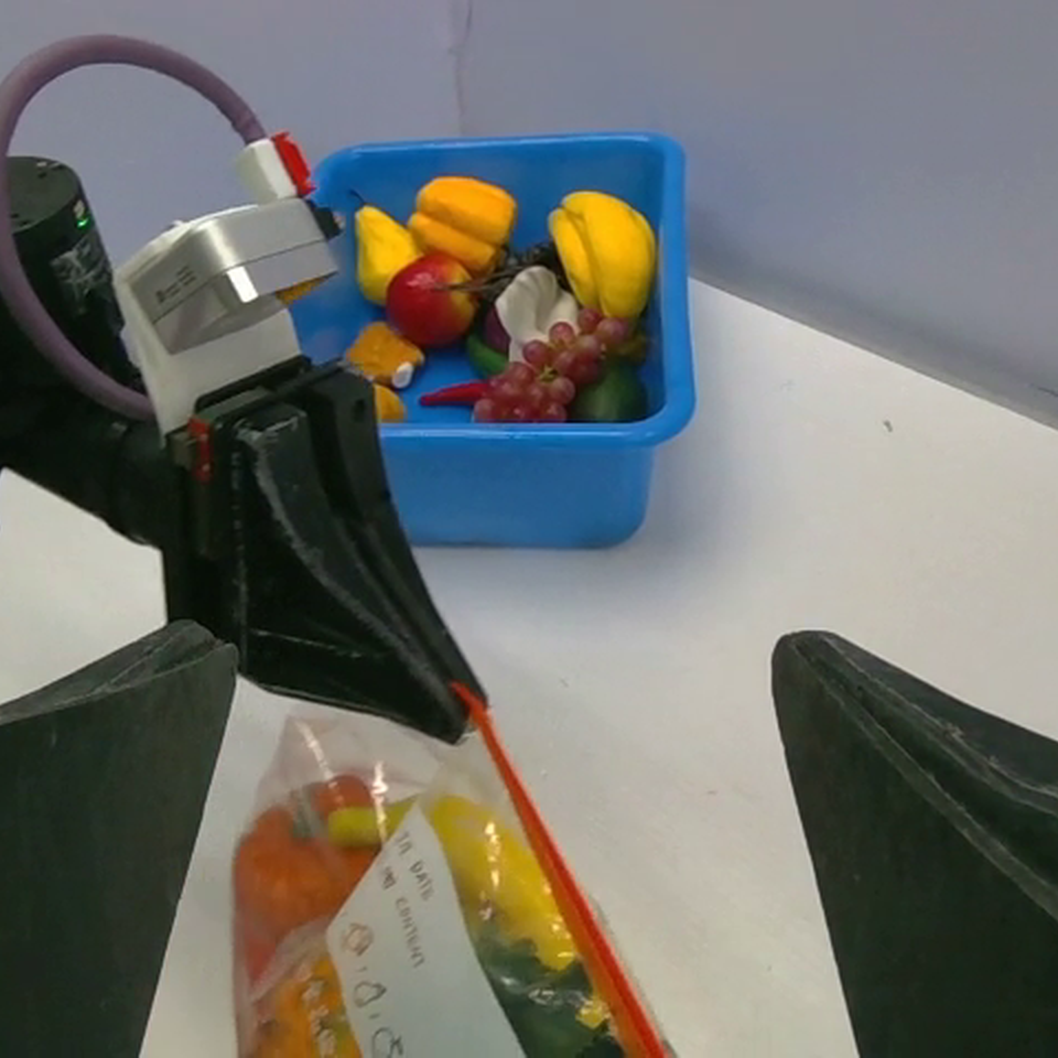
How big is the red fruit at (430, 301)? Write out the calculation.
Physical size ≈ 7.5 cm
Edge pixels: (430, 254), (430, 347)
Apparent size = 347 − 254 = 93 px
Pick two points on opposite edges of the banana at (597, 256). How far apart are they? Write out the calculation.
Physical size ≈ 7.0 cm
Edge pixels: (560, 256), (655, 256)
Apparent size = 655 − 560 = 95 px
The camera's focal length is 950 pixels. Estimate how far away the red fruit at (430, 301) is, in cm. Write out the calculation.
Depth = focal length × physical size ÷ apparent size = 950 × 7.5 ÷ 93 = 76.6 cm
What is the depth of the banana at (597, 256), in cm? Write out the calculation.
Depth = focal length × physical size ÷ apparent size = 950 × 7.0 ÷ 95 = 70.0 cm
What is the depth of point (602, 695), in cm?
56.0
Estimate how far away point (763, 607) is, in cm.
59.5
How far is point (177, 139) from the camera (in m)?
0.812
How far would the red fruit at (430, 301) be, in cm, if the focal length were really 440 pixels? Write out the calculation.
Depth = focal length × physical size ÷ apparent size = 440 × 7.5 ÷ 93 = 35.5 cm
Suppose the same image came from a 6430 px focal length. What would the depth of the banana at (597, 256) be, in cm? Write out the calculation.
Depth = focal length × physical size ÷ apparent size = 6430 × 7.0 ÷ 95 = 473.8 cm
